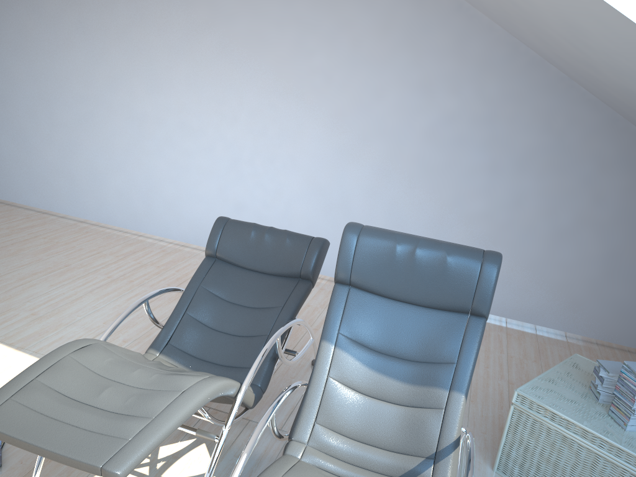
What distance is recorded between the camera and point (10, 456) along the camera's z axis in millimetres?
2630

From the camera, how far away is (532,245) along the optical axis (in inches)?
183

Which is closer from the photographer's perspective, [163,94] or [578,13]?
[578,13]

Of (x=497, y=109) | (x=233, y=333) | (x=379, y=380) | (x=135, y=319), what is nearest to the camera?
(x=379, y=380)

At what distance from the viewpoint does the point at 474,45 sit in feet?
14.4

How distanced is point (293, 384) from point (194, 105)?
142 inches

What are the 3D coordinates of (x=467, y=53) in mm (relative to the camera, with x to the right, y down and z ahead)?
(1199, -1488, 4421)

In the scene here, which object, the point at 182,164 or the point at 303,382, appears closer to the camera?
the point at 303,382

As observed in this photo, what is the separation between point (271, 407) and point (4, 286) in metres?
3.16

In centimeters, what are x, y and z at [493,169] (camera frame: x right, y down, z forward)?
(146, -58, 458)

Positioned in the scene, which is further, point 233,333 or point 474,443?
point 233,333

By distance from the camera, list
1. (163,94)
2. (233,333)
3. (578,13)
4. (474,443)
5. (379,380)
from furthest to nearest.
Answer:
(163,94) → (233,333) → (379,380) → (474,443) → (578,13)

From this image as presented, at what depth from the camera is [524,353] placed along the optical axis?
4.34 meters

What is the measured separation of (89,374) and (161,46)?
3883mm

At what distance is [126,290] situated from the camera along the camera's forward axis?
4512mm

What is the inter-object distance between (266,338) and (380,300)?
755 millimetres

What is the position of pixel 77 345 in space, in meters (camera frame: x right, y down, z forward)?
(-1.02, 0.45, 2.32)

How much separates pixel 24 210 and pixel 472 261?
5435 millimetres

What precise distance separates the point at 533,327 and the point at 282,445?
9.22 ft

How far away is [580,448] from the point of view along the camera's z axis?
2608 mm

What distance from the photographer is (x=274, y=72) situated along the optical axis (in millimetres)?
4939

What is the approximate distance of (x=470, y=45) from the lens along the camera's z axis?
440cm

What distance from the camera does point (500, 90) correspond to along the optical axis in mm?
4415
